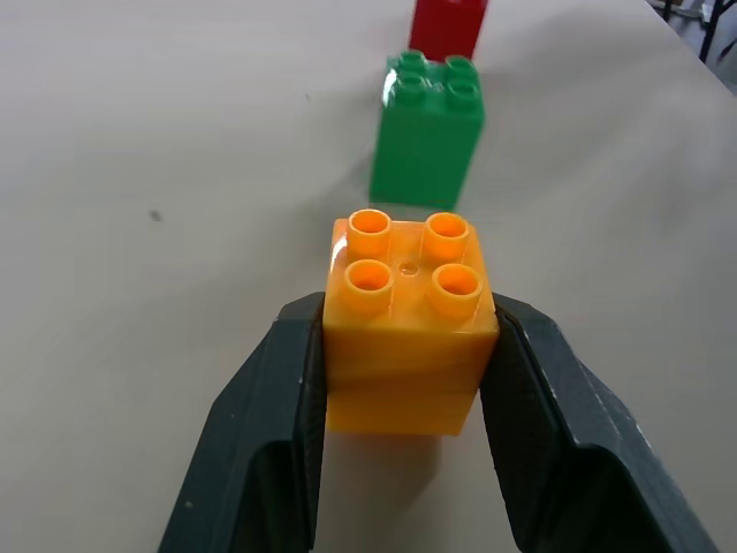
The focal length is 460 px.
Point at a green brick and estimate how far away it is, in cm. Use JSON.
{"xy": [433, 100], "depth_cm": 14.9}
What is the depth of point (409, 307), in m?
0.086
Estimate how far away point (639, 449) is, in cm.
6.1
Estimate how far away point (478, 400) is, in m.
0.108
